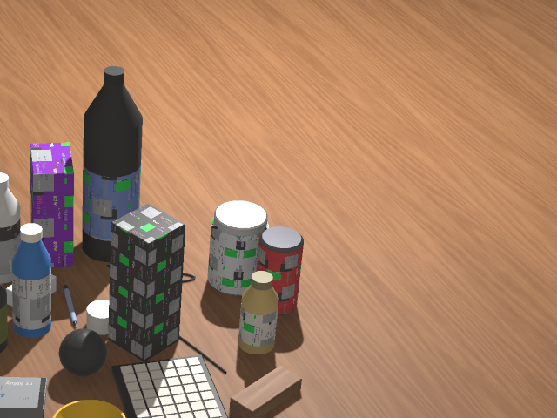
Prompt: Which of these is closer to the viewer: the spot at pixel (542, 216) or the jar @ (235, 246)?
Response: the jar @ (235, 246)

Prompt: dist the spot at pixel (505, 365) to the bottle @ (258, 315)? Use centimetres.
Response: 37 cm

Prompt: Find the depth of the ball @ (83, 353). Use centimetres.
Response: 197 cm

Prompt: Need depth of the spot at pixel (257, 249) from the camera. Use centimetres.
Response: 217 cm

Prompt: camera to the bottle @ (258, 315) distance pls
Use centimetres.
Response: 205 cm

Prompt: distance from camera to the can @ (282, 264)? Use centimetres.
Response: 212 cm

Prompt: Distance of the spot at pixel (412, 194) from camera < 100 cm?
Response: no

